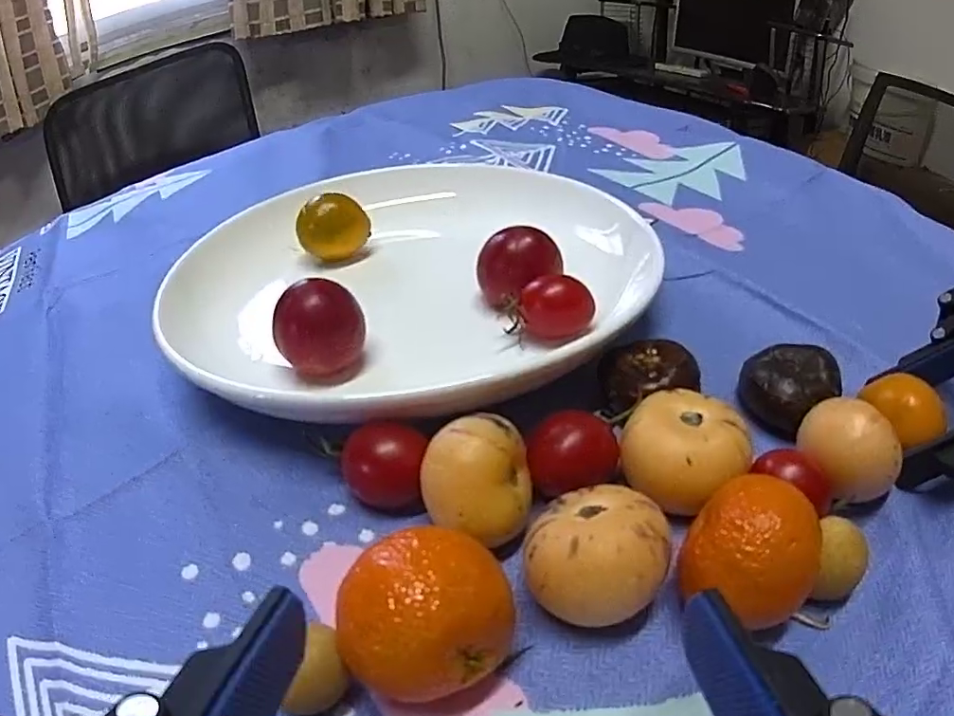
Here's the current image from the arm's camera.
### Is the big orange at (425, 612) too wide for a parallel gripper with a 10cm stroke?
No.

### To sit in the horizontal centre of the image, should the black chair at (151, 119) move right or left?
Right.

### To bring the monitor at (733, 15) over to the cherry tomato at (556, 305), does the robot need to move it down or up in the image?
Down.

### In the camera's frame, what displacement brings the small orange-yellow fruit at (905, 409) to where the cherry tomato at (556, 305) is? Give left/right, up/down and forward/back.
13.5cm to the left; 4.3cm up; 5.0cm forward.

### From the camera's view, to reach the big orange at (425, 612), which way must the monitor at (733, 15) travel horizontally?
Left.

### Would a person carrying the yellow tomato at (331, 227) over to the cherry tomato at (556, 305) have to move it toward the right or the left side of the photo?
Right.

